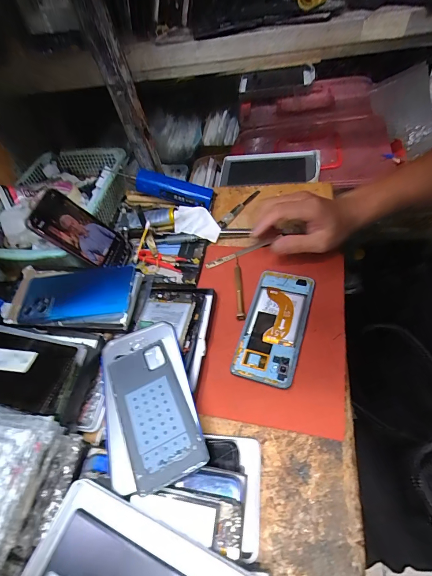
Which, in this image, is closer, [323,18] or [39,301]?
[323,18]

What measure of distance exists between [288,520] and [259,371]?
0.14m

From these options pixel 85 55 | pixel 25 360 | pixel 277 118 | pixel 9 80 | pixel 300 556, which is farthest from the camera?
pixel 277 118

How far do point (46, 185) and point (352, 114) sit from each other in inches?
24.14

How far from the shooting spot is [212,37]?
382mm

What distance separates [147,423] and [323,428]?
18.5 cm

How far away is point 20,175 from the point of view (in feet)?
1.87

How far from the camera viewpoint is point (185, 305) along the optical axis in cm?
42.7

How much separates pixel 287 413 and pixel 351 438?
0.07 meters

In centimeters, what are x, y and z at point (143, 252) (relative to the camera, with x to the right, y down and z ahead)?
(-11.6, -5.6, 50.6)

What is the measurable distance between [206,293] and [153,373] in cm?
13.3

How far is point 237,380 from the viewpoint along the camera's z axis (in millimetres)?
378

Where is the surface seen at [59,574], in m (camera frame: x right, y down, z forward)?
(-0.134, 0.246, 0.272)

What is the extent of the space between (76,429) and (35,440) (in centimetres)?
10.6

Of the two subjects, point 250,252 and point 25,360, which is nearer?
point 25,360

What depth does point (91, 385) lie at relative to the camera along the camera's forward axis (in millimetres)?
397

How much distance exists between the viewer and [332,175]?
0.59 metres

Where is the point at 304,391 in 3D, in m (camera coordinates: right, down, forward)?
(0.101, 0.117, 0.360)

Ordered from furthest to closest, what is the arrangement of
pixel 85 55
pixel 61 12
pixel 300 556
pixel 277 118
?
pixel 277 118
pixel 85 55
pixel 61 12
pixel 300 556

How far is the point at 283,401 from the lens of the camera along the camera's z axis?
0.36 m

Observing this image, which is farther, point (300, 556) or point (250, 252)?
point (250, 252)

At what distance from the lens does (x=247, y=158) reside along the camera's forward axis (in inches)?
24.43

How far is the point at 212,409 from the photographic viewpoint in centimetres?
36.6
